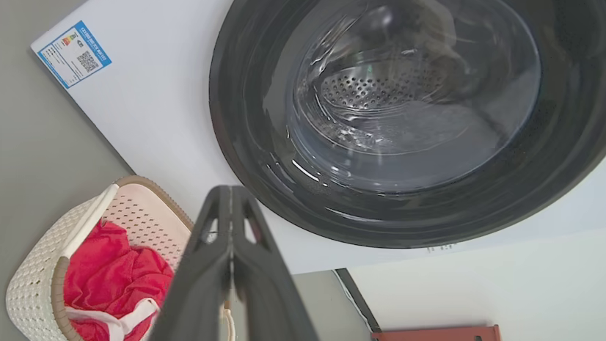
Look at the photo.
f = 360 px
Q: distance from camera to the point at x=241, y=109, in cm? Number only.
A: 49.2
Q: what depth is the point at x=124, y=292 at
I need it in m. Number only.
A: 0.487
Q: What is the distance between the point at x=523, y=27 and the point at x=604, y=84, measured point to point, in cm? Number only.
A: 10.4
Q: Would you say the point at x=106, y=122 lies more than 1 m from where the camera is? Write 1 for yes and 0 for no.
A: 0
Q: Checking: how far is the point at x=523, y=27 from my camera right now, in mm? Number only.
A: 410
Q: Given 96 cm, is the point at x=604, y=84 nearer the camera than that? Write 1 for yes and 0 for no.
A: 1
